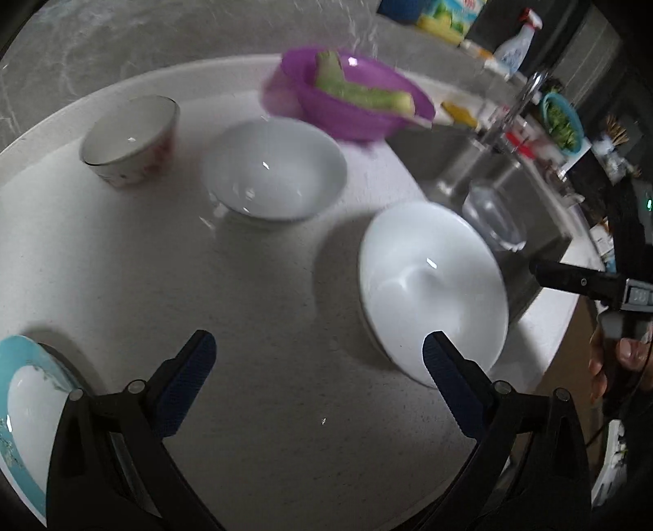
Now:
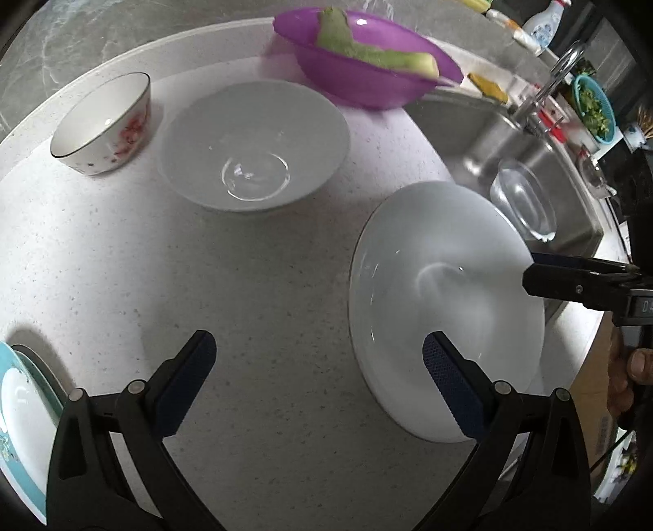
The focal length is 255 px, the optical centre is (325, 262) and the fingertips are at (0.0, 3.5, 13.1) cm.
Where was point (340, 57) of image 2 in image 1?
[336, 100]
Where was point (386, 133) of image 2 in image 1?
[371, 162]
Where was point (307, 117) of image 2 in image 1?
[312, 151]
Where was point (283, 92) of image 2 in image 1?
[294, 130]
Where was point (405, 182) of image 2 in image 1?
[388, 203]
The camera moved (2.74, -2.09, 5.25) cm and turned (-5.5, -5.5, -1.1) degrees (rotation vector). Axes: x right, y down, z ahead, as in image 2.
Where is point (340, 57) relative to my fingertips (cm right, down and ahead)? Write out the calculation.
Match in image 1: (336, 100)
Lens distortion: significant, but it mostly cancels in the depth
Corrected for the turn = (336, 100) rotated by (5.5, 5.5, 1.1) degrees = (366, 62)
Shift in x = 366 - 340 = 26 px
Pixels from centre = 366 - 325 = 41 px
Depth = (focal length * move right - pixels from centre * move ahead) / shift = (255 * 2.74 - 41 * 5.25) / 26 = (698.7 - 215.25) / 26 = 483.45 / 26 = 18.6 cm
Right of the camera ~ 1.5 cm
Down from the camera ~ -19.8 cm
From the fingertips = (right, down, depth) - fingertips = (1.5, -19.8, 18.6) - (0.0, 3.5, 13.1) = (1.5, -23.3, 5.5) cm
Between the fingers? no
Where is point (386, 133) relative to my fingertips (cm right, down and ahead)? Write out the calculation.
Match in image 1: (371, 162)
Lens distortion: too large to triangulate
Depth ~ 24.4 cm
Right of the camera ~ 6.6 cm
Down from the camera ~ -13.9 cm
From the fingertips = (right, down, depth) - fingertips = (6.6, -13.9, 24.4) - (0.0, 3.5, 13.1) = (6.6, -17.4, 11.3) cm
Between the fingers? no
